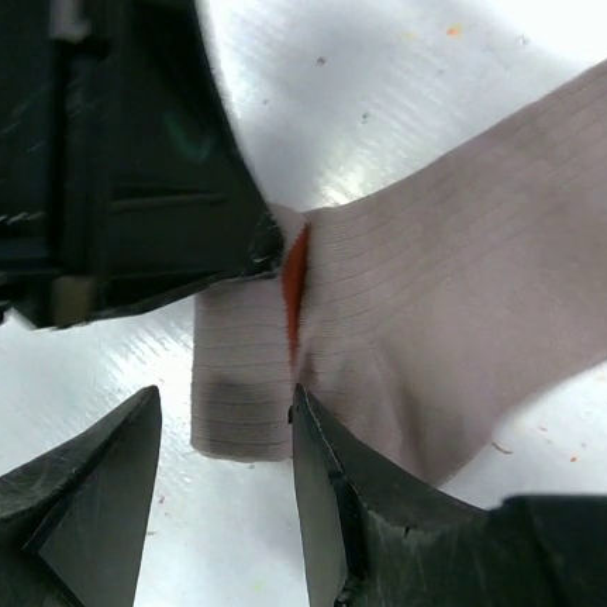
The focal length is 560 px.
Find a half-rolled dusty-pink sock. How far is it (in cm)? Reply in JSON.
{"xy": [465, 288], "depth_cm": 17.8}
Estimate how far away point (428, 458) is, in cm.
18.0
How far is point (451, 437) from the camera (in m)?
0.179
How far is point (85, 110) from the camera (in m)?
0.090
